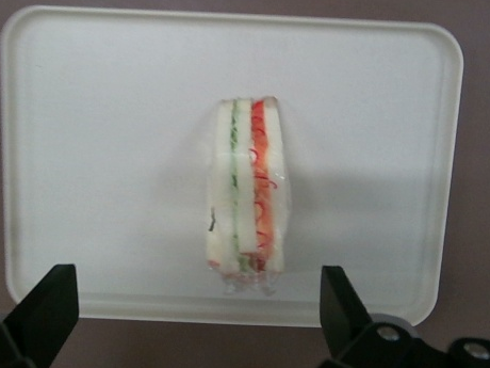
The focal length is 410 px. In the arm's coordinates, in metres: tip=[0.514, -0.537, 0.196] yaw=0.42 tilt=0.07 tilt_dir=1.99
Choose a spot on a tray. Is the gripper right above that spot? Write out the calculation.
Tray: pixel (103, 145)
Going straight down, the gripper lands at: (215, 194)
Gap right in the image ≈ -0.097 m
Gap up in the image ≈ 0.030 m
Image right, in the arm's axes = (cos(yaw), sin(yaw)) = (cos(0.42), sin(0.42)) = (0.913, 0.408)
Image up, in the arm's axes = (-sin(yaw), cos(yaw)) = (-0.408, 0.913)
Move = gap right × image right + gap up × image up = -0.097 × (0.913, 0.408) + 0.030 × (-0.408, 0.913) = (-0.101, -0.012) m
New position = tip + move = (0.514, -0.537) + (-0.101, -0.012) = (0.413, -0.549) m
Length of the move = √((-0.101)² + (-0.012)²) = 0.102 m
Lined up (within 0.02 m)? 0.102 ≥ 0.02, so no
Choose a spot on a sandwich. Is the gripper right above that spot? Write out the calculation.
Sandwich: pixel (250, 191)
Going straight down, the gripper lands at: (215, 194)
Gap right in the image ≈ 0.025 m
Gap up in the image ≈ 0.004 m
Image right, in the arm's axes = (cos(yaw), sin(yaw)) = (cos(0.42), sin(0.42)) = (0.913, 0.408)
Image up, in the arm's axes = (-sin(yaw), cos(yaw)) = (-0.408, 0.913)
Move = gap right × image right + gap up × image up = 0.025 × (0.913, 0.408) + 0.004 × (-0.408, 0.913) = (0.021, 0.014) m
New position = tip + move = (0.514, -0.537) + (0.021, 0.014) = (0.535, -0.523) m
Length of the move = √(0.021² + 0.014²) = 0.025 m
Lined up (within 0.02 m)? 0.025 ≥ 0.02, so no
